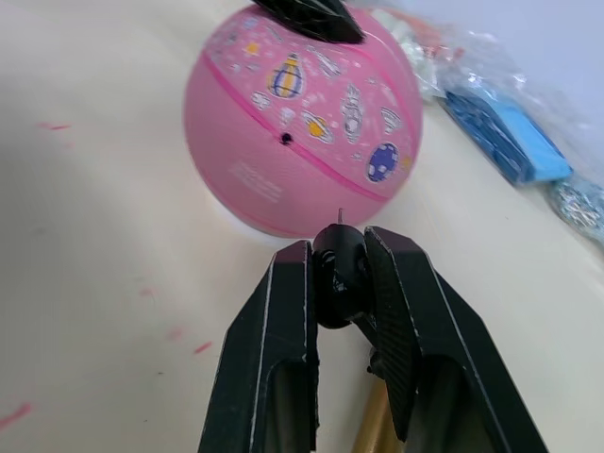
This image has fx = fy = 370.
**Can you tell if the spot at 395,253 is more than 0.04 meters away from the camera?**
Yes

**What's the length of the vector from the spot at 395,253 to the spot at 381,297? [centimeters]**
1.0 centimeters

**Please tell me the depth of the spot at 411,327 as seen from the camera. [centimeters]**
6.3 centimeters

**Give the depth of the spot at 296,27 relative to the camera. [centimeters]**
20.3 centimeters

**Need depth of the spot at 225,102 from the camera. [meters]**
0.209 meters

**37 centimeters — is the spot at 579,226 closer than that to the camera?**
No

